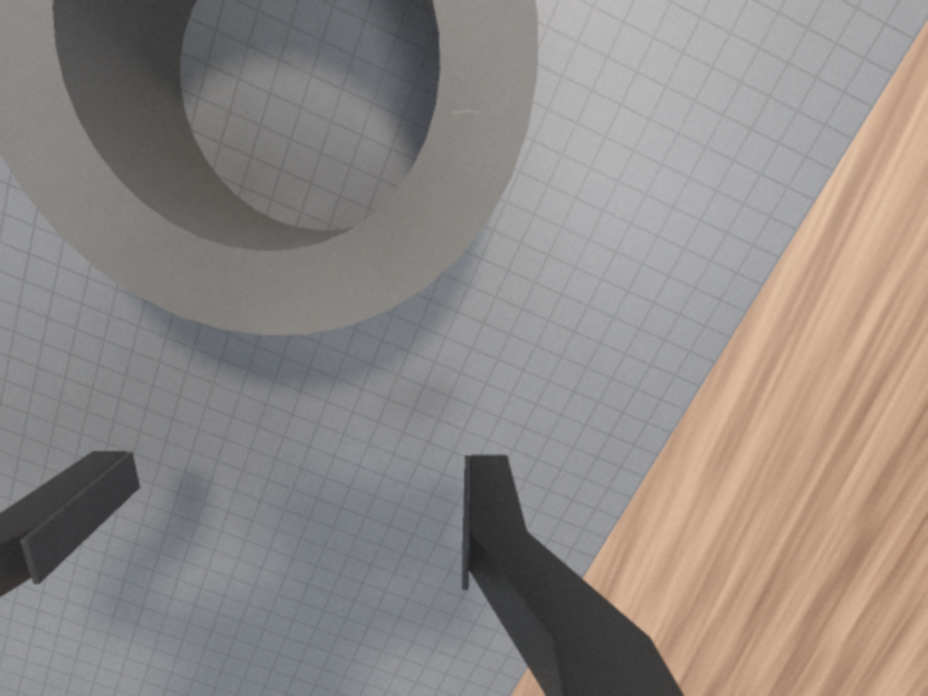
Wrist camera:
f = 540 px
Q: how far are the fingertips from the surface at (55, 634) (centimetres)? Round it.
17
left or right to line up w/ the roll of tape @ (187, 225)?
left
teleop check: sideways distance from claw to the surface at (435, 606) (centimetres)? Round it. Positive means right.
3
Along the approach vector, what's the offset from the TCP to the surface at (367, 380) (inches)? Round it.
2
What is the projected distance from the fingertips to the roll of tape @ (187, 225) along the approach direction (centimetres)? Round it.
1
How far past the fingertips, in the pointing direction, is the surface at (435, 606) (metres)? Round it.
0.05
